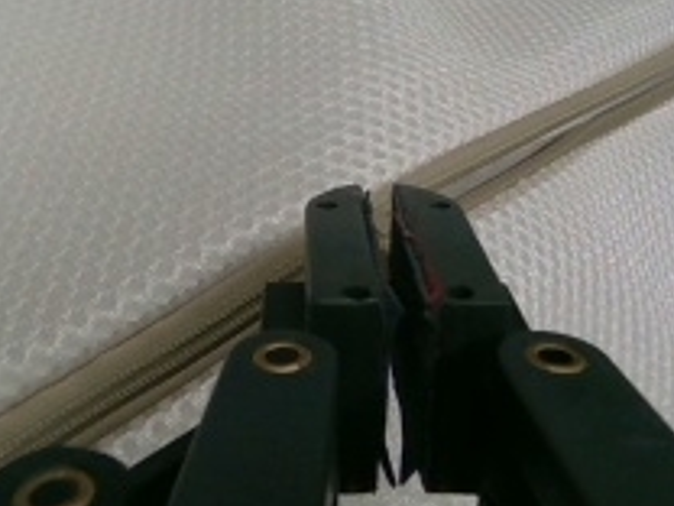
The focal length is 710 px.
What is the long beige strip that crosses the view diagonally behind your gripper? It is a zipper.
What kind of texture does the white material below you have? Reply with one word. Mesh
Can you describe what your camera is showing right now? My dark gripper fingers are over a beige zipper that runs diagonally across white mesh fabric.
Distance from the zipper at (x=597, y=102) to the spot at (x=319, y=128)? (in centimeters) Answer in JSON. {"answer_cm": 9.9}
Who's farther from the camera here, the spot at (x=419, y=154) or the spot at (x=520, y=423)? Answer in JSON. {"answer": "spot at (x=419, y=154)"}
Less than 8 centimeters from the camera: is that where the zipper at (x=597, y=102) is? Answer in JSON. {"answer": false}
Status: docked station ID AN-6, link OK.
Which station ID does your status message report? Station AN-6
